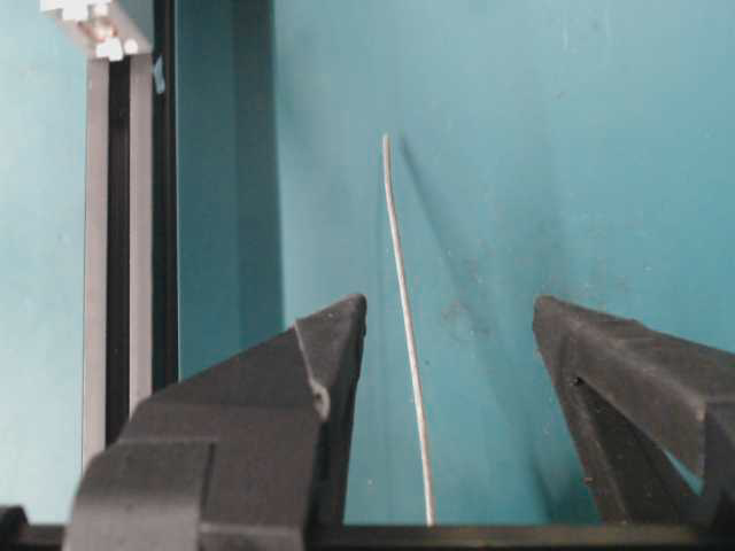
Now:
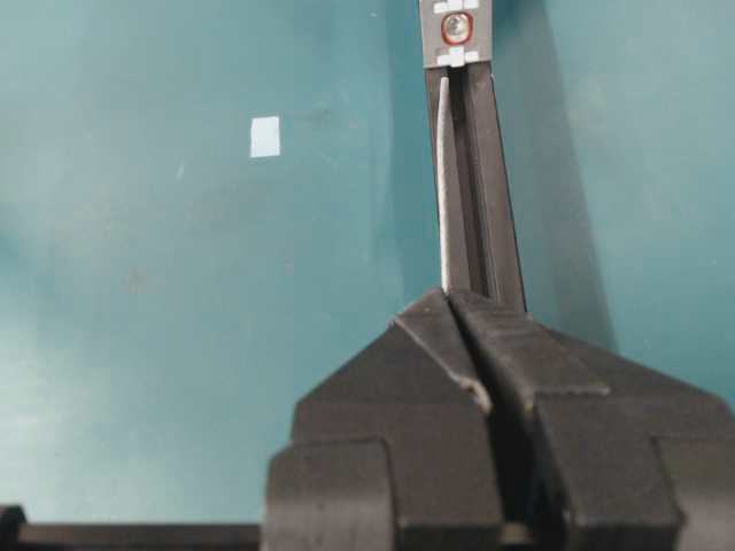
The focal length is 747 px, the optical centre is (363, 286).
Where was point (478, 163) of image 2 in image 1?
[128, 176]
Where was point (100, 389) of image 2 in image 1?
out of view
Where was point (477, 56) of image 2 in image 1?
[136, 48]
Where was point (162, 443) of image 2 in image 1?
out of view
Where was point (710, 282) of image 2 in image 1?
[377, 273]
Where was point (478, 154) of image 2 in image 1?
[129, 166]
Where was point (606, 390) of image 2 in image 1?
on the gripper
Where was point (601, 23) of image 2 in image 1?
out of view
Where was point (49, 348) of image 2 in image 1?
out of view
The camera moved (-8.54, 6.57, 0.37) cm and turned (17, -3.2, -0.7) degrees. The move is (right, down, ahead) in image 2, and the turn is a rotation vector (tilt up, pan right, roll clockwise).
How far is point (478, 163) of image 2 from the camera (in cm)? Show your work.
In image 1: (128, 176)
Lens distortion: small
With the camera's turn undone = (128, 176) rotated by (-17, 3.2, 0.7) degrees = (173, 397)
Shift in x = 173 − 478 = -305 px
Pixels from centre = 173 − 363 = -190 px
Depth = (focal length × move right − pixels from centre × move ahead) / shift = (747 × (-8.54) − (-190) × 0.37) / (-305) = (-6379.38 − (-70.3)) / (-305) = -6309.08 / (-305) = 20.7 cm
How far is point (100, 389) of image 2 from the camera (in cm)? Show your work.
In image 1: out of view, so can't triangulate
Depth by eye ≈ 23.3 cm
